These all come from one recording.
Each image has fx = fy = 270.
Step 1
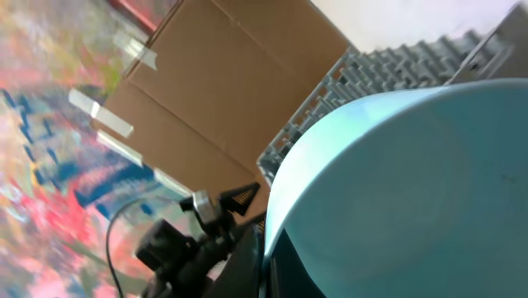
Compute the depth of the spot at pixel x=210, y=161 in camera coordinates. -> 100.2 cm.
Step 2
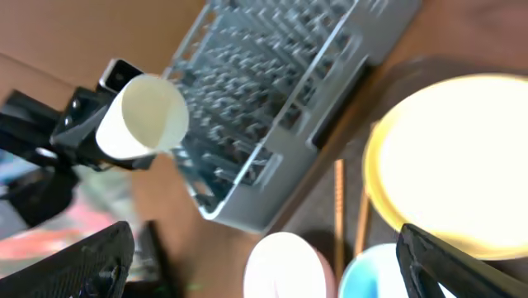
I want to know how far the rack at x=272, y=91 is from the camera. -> I'd say 50.8 cm.
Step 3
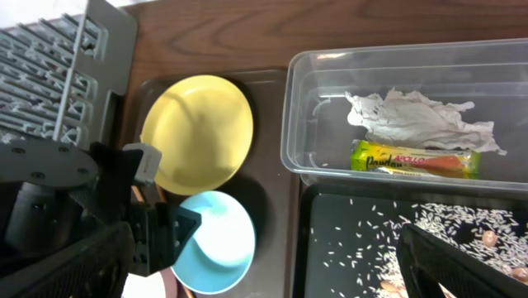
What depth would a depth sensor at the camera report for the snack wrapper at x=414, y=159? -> It's about 30.5 cm away.
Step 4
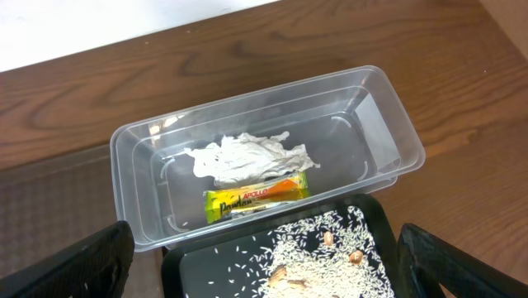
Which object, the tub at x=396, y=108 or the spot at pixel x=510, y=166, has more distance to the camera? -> The spot at pixel x=510, y=166 is deeper.
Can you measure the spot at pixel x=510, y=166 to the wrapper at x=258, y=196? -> I'd say 38.3 cm.
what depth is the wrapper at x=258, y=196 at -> That's 34.5 cm.
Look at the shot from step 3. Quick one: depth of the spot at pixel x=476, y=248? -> Depth: 28.7 cm.
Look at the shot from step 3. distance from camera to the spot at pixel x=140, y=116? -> 46.3 cm, roughly.
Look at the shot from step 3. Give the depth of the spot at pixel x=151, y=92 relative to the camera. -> Close to 47.0 cm.
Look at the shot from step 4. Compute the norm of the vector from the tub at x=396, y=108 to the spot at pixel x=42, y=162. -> It's about 47.8 cm.
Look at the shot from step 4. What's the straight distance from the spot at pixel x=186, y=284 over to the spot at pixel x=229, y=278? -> Around 5.4 cm.
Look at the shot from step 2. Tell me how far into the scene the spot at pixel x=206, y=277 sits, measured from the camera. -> It's 47.5 cm away.
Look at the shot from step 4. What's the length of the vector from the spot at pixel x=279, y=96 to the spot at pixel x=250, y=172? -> Roughly 10.6 cm in a straight line.
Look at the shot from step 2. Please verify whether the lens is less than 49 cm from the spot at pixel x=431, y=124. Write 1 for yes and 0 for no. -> 1
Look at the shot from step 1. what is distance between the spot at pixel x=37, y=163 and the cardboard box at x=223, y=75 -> roughly 72.2 cm
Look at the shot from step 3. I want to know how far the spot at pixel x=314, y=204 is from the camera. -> It's 34.7 cm away.
